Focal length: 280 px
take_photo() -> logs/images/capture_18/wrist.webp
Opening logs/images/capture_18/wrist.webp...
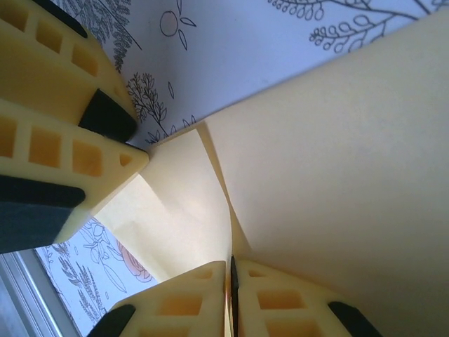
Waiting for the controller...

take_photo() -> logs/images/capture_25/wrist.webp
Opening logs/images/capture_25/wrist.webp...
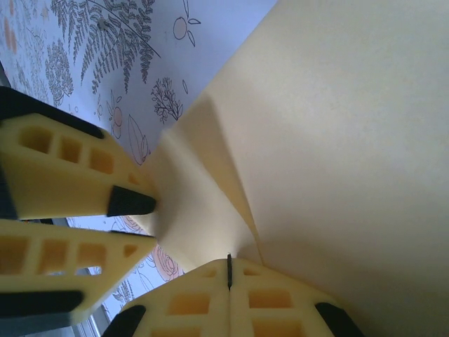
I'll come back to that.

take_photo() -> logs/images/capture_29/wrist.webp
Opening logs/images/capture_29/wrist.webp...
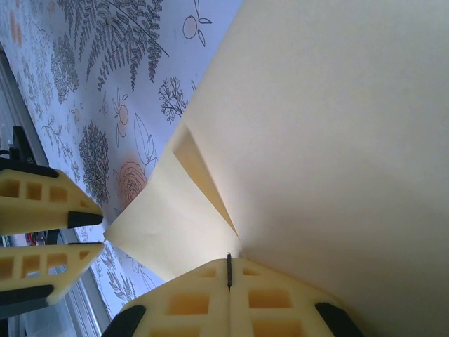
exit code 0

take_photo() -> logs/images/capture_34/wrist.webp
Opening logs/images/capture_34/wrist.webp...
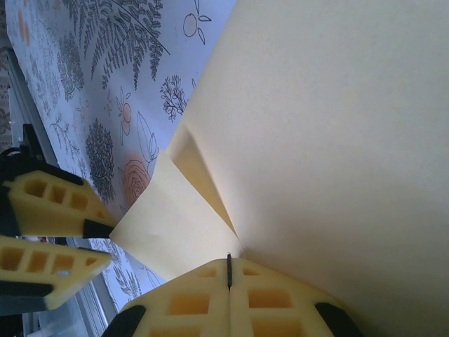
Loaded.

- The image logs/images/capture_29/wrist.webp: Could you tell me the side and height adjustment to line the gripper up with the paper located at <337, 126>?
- right by 0.025 m, up by 0.053 m
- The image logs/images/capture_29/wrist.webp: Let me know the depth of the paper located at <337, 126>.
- 0.065 m
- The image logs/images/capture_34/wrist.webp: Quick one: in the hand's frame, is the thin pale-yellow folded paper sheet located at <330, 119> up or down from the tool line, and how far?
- up by 0.055 m
